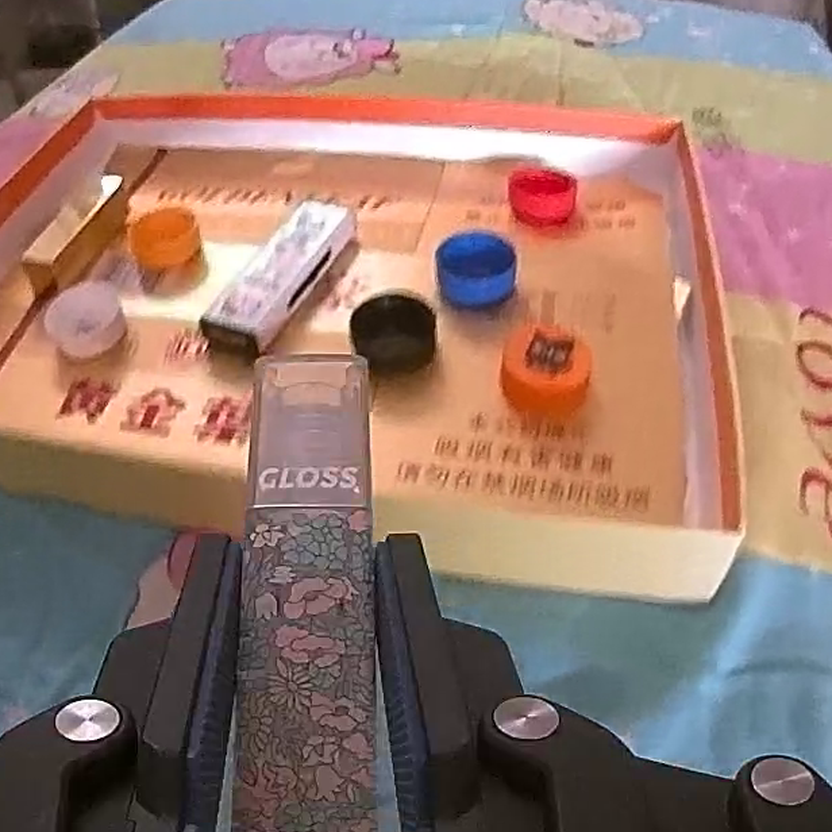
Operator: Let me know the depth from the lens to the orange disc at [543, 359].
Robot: 26.1 cm.
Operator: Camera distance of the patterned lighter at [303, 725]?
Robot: 10.1 cm.
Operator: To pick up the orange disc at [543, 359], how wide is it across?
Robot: 2.9 cm.
